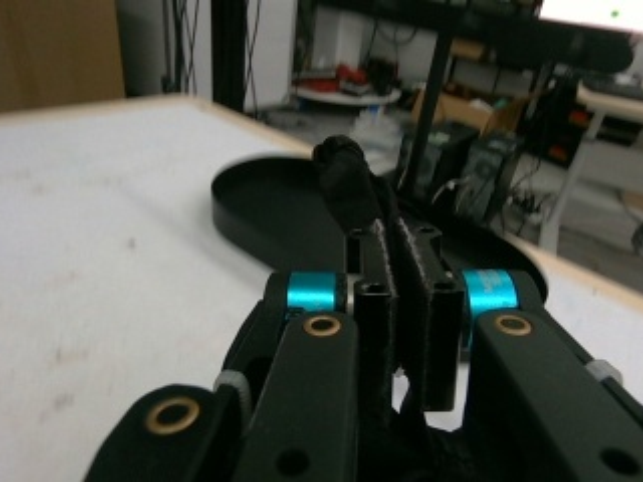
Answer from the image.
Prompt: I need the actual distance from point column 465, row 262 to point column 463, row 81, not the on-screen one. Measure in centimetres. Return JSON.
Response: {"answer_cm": 302.8}

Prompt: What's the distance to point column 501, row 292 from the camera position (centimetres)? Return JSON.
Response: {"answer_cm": 8.2}

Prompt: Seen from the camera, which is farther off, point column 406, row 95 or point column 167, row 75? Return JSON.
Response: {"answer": "point column 406, row 95"}

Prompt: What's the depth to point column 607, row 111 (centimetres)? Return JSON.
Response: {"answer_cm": 114.7}

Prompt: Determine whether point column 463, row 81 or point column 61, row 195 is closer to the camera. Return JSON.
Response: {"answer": "point column 61, row 195"}

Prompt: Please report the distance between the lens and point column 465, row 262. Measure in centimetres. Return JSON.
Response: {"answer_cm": 37.1}

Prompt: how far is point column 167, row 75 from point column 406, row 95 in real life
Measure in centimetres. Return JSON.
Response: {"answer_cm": 173.4}

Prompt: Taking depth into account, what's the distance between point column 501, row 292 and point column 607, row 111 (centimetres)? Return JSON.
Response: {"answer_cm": 135.3}

